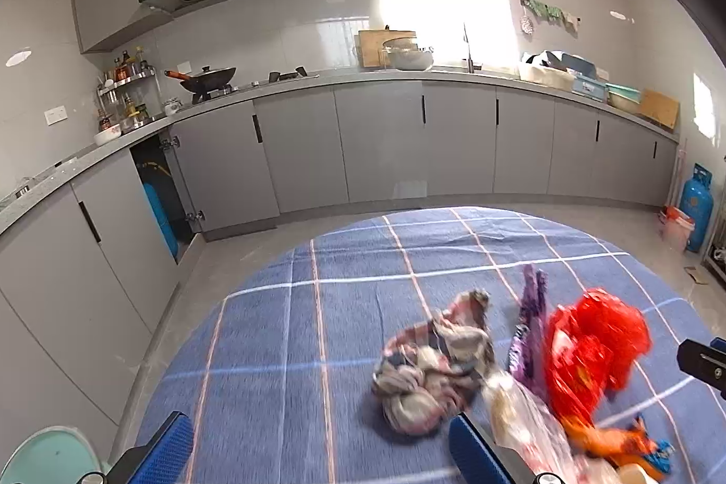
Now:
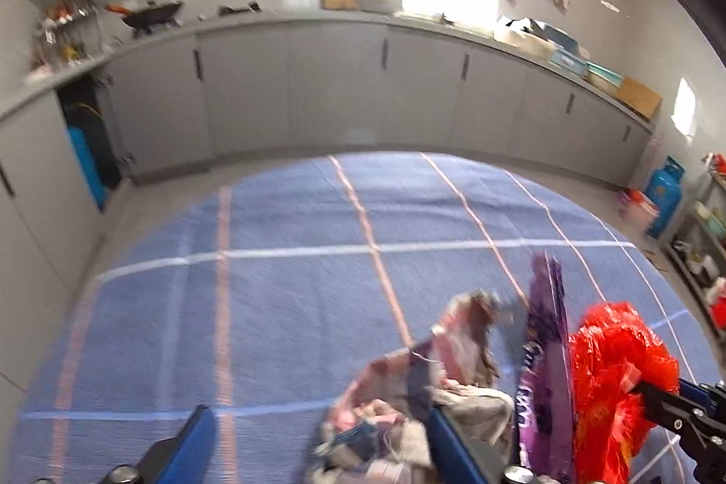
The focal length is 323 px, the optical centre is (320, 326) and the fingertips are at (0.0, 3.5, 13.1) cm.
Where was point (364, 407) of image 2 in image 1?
[398, 346]
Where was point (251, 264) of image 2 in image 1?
[335, 286]
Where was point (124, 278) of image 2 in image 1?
[245, 295]
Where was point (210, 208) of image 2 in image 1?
[303, 253]
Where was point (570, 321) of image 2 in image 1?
[550, 307]
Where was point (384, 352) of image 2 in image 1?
[413, 324]
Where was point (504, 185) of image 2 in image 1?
[510, 223]
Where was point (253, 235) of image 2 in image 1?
[334, 269]
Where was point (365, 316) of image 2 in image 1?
[407, 314]
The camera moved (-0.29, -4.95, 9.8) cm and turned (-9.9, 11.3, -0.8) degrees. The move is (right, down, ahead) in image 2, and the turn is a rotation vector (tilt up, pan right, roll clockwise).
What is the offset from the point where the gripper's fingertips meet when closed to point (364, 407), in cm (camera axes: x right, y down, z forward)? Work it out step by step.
Same point in image 1: (398, 346)
Lens distortion: small
Corrected for the turn = (398, 346) rotated by (9.9, -11.3, 0.8) degrees = (333, 291)
Parallax in y = 291 - 407 = -116 px
Pixels from centre = 291 - 326 = -35 px
Depth = (focal length * move down - pixels from centre * move ahead) / parallax = (323 * (-4.95) - (-35) * 9.8) / (-116) = (-1598.85 - (-343)) / (-116) = -1255.85 / (-116) = 10.8 cm
Right of the camera = (x - centre x) * depth / focal length = (364 - 320) * 10.8 / 323 = 1.5 cm
Down from the camera = (y - centre y) * depth / focal length = (407 - 326) * 10.8 / 323 = 2.7 cm
Offset = (right, down, depth) - fingertips = (1.5, 2.7, 10.8) - (0.0, 3.5, 13.1) = (1.5, -0.8, -2.3) cm
Would the fingertips close on that exact spot? maybe
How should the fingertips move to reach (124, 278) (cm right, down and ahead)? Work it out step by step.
Same point in image 1: (245, 295)
Lens distortion: too large to triangulate
Estimated depth: about 16.9 cm
Right of the camera: about -11.9 cm
Down from the camera: about -2.9 cm
Offset = (right, down, depth) - fingertips = (-11.9, -2.9, 16.9) - (0.0, 3.5, 13.1) = (-11.9, -6.4, 3.8) cm
Would the fingertips close on that exact spot? no
